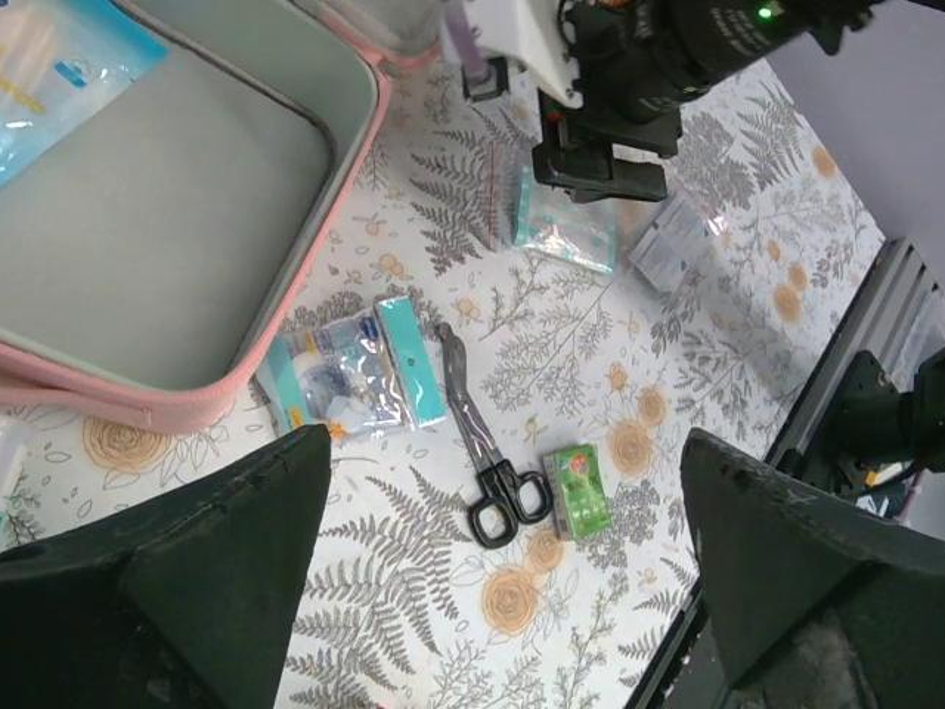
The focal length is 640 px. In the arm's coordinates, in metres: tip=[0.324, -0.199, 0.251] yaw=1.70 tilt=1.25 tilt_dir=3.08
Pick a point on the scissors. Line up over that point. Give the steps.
Scissors: pixel (499, 480)
Spot straight below the gripper: (291, 516)
Gap right in the image ≈ 0.128 m
Gap up in the image ≈ 0.029 m
Image right, in the arm's axes = (cos(yaw), sin(yaw)) = (cos(1.70), sin(1.70)) = (-0.129, 0.992)
Image up, in the arm's axes = (-sin(yaw), cos(yaw)) = (-0.992, -0.129)
Move = gap right * image right + gap up * image up = 0.128 * (-0.129, 0.992) + 0.029 * (-0.992, -0.129) = (-0.045, 0.123) m
Target = tip + move = (0.324, -0.199) + (-0.045, 0.123) = (0.279, -0.076) m
Length of the move = sqrt((-0.045)^2 + 0.123^2) = 0.131 m
Lined up already (within 0.02 m)? 0.131 >= 0.02, so no
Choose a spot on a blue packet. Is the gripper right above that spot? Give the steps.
Blue packet: pixel (3, 70)
Spot straight below the gripper: (291, 516)
Gap right in the image ≈ -0.165 m
Gap up in the image ≈ 0.202 m
Image right, in the arm's axes = (cos(yaw), sin(yaw)) = (cos(1.70), sin(1.70)) = (-0.129, 0.992)
Image up, in the arm's axes = (-sin(yaw), cos(yaw)) = (-0.992, -0.129)
Move = gap right * image right + gap up * image up = -0.165 * (-0.129, 0.992) + 0.202 * (-0.992, -0.129) = (-0.179, -0.190) m
Target = tip + move = (0.324, -0.199) + (-0.179, -0.190) = (0.145, -0.389) m
Length of the move = sqrt((-0.179)^2 + (-0.190)^2) = 0.261 m
Lined up (within 0.02 m)? 0.261 >= 0.02, so no
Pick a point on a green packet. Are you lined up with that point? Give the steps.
Green packet: pixel (582, 510)
Spot straight below the gripper: (291, 516)
Gap right in the image ≈ 0.184 m
Gap up in the image ≈ 0.011 m
Image right, in the arm's axes = (cos(yaw), sin(yaw)) = (cos(1.70), sin(1.70)) = (-0.129, 0.992)
Image up, in the arm's axes = (-sin(yaw), cos(yaw)) = (-0.992, -0.129)
Move = gap right * image right + gap up * image up = 0.184 * (-0.129, 0.992) + 0.011 * (-0.992, -0.129) = (-0.035, 0.181) m
Target = tip + move = (0.324, -0.199) + (-0.035, 0.181) = (0.289, -0.018) m
Length of the move = sqrt((-0.035)^2 + 0.181^2) = 0.184 m
Lined up (within 0.02 m)? 0.184 >= 0.02, so no
